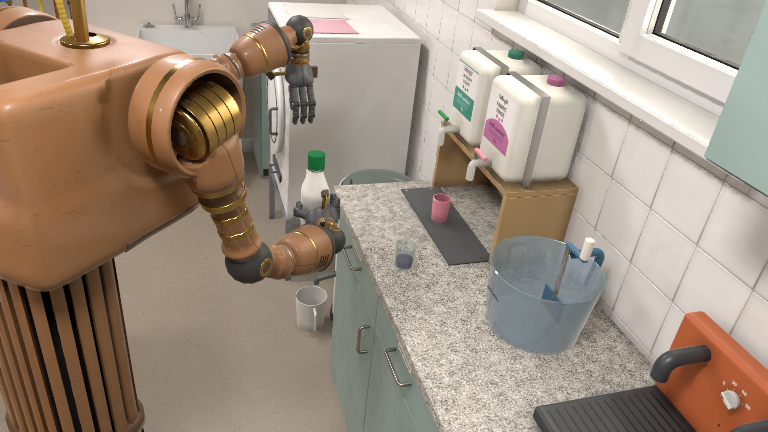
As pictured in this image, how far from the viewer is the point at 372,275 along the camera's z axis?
1640mm

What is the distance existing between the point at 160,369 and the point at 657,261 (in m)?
1.933

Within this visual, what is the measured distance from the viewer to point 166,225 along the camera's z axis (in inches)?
45.62

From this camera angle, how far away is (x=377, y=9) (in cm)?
297.0

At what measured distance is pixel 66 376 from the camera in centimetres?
114.4

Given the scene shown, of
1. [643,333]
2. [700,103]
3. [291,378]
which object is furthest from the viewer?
[291,378]

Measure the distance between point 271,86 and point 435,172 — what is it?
1.142 m

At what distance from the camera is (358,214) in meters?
1.890

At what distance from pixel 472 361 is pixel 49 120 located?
3.187 ft

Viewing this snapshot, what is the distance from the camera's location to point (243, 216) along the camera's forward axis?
1.166m

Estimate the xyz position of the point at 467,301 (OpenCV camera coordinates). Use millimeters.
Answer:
(215, 221, 1568)

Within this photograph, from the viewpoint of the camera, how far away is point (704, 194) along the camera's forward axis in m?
1.250

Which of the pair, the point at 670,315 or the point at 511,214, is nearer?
the point at 670,315

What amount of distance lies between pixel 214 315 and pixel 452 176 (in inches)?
52.99

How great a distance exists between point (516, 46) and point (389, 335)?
99.5 cm

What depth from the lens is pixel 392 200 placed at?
6.517 feet

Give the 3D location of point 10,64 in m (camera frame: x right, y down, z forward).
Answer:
(-0.631, -0.256, 1.026)

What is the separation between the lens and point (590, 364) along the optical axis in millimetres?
1409

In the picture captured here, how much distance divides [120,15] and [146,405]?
236.9 cm

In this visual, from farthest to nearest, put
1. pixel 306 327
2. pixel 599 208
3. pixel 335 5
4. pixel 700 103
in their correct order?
pixel 335 5, pixel 306 327, pixel 599 208, pixel 700 103

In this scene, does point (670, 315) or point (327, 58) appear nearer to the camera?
point (670, 315)

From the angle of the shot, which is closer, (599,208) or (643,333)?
(643,333)

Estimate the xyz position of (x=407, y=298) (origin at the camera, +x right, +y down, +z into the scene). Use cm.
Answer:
(6.0, 21.1, 155.5)
